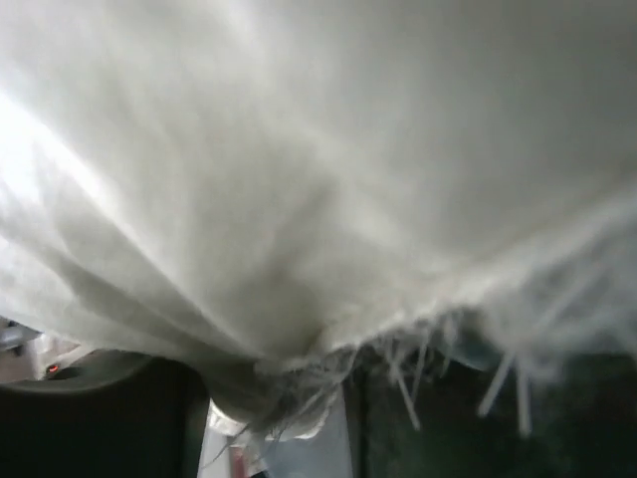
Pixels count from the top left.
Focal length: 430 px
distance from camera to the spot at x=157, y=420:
0.08 m
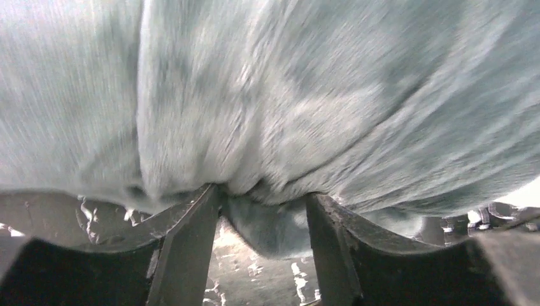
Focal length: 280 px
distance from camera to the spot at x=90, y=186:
0.15 m
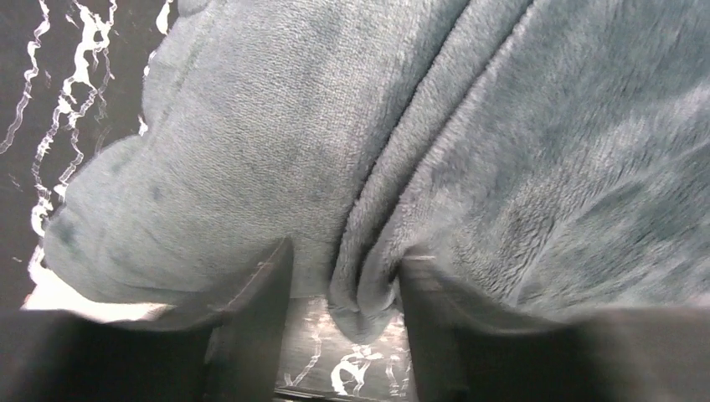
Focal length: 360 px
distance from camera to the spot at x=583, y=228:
0.13 m
